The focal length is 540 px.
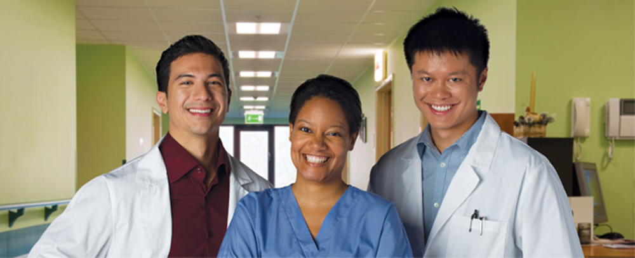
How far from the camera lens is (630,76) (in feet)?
13.0

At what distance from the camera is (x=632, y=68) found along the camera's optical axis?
13.0 ft

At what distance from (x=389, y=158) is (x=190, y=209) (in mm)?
777

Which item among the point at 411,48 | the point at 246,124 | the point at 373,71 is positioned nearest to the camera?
the point at 411,48

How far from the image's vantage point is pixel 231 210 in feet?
6.23

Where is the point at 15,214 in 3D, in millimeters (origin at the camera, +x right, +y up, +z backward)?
(-2073, -589, -3732)

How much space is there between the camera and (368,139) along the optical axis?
33.1ft

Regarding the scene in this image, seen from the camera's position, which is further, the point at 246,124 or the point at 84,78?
the point at 246,124

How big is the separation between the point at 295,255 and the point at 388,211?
11.3 inches

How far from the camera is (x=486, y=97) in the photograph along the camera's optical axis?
4426 millimetres

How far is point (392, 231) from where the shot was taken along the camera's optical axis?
1.48 metres

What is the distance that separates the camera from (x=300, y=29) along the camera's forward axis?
6.81 metres

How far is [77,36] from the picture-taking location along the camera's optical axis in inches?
285

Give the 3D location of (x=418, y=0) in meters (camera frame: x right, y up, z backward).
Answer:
(1.04, 1.33, -5.59)

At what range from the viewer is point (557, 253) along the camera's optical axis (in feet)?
5.22

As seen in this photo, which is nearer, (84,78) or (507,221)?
(507,221)

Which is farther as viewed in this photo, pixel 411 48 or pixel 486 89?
pixel 486 89

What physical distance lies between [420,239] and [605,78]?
2.85m

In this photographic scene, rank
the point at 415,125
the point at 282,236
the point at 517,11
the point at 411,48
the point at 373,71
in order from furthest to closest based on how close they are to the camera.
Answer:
1. the point at 373,71
2. the point at 415,125
3. the point at 517,11
4. the point at 411,48
5. the point at 282,236

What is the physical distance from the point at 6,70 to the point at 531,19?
364cm

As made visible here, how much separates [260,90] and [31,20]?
883 centimetres

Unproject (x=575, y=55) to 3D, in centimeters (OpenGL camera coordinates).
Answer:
(188, 54, -395)

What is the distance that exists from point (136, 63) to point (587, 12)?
701 centimetres
